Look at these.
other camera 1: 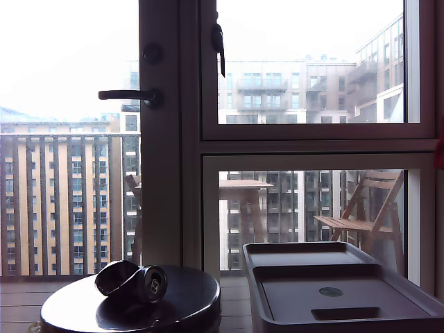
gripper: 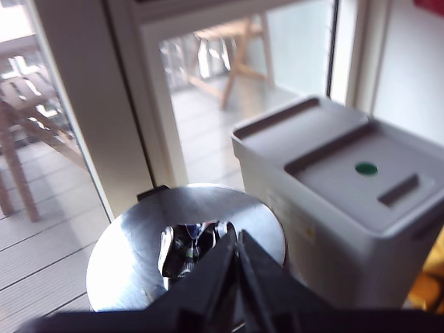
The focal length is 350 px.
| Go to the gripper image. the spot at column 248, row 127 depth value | 71.6cm. |
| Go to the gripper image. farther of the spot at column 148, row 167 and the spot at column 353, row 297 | The spot at column 148, row 167. |
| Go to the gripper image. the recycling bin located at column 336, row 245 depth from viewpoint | 53.9cm. |
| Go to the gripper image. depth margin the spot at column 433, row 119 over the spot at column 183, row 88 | 13.4cm. |
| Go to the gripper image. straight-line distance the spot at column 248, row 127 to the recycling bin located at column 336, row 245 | 29.6cm. |
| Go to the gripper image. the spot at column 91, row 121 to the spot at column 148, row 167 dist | 15.9cm. |
